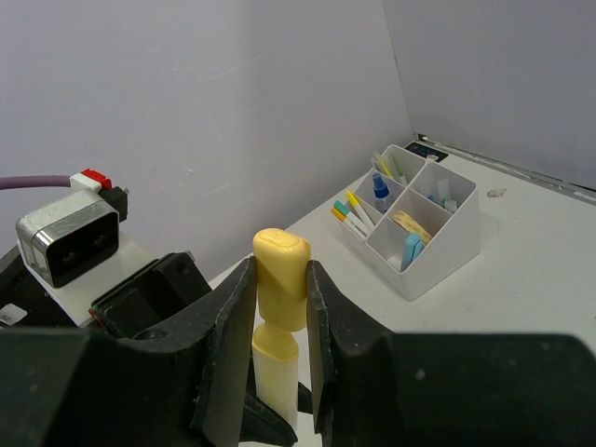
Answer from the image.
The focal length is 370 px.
Q: Between the surface at [74, 109] and the surface at [318, 182], which is further from where the shot was taken? Format: JSON
A: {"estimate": "surface at [318, 182]"}
Q: Between the surface at [331, 423] and the surface at [196, 223], which is further from where the shot was taken? Format: JSON
A: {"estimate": "surface at [196, 223]"}
Q: Between the surface at [224, 84] and the surface at [404, 301], which is further from where the shot was taken? Format: JSON
A: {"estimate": "surface at [224, 84]"}
Q: Work out how far the surface at [347, 73] is from the camera's viewpoint. (in millimeters) Format: JSON
A: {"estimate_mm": 750}
